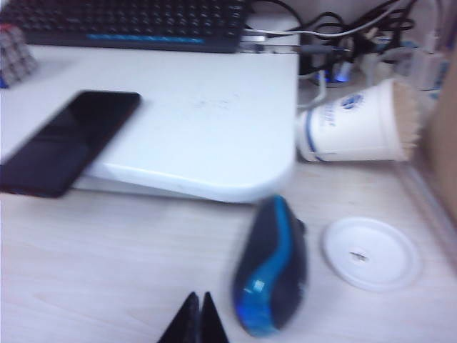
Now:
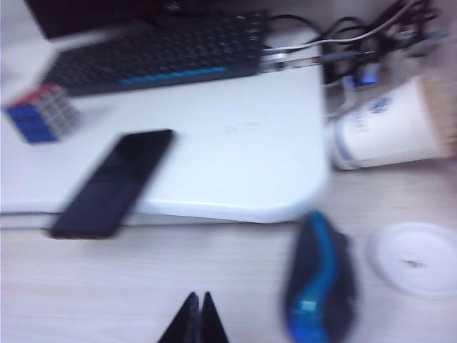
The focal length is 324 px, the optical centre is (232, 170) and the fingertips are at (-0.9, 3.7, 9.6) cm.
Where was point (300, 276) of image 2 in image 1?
[255, 257]
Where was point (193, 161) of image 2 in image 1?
[157, 129]
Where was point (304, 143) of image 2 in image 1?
[274, 129]
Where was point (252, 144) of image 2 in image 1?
[221, 122]
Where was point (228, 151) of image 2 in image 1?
[196, 125]
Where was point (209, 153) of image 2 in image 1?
[176, 124]
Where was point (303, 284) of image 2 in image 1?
[256, 264]
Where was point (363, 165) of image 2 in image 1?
[325, 158]
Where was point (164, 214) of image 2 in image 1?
[119, 181]
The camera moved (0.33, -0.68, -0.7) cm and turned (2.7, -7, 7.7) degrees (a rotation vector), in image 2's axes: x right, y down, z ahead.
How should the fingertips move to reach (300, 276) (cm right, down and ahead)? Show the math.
In image 1: (255, 257)
Lens distortion: small
Without the rotation = (255, 257) rotated by (-2.7, 7, -7.7) degrees = (309, 269)
Parallax in x = 309 - 300 = 9 px, too small to triangulate
Estimated depth ≈ 20.0 cm
Right of the camera = (x - centre x) × depth / focal length = (300 - 232) × 20.0 / 324 = 4.2 cm
Down from the camera = (y - centre y) × depth / focal length = (276 - 170) × 20.0 / 324 = 6.5 cm
From the fingertips = (right, down, depth) - fingertips = (4.2, 6.5, 20.0) - (-0.9, 3.7, 9.6) = (5.1, 2.8, 10.4) cm
Would the fingertips close on that exact spot? no
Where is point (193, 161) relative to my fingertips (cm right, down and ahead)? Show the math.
In image 1: (157, 129)
Lens distortion: small
Without the rotation = (157, 129) rotated by (-2.7, 7, -7.7) degrees = (194, 153)
Parallax in y = 153 - 161 = -8 px, too small to triangulate
Estimated depth ≈ 32.3 cm
Right of the camera = (x - centre x) × depth / focal length = (193 - 232) × 32.3 / 324 = -3.9 cm
Down from the camera = (y - centre y) × depth / focal length = (161 - 170) × 32.3 / 324 = -0.9 cm
From the fingertips = (right, down, depth) - fingertips = (-3.9, -0.9, 32.3) - (-0.9, 3.7, 9.6) = (-3.0, -4.6, 22.7) cm
Would the fingertips close on that exact spot? no
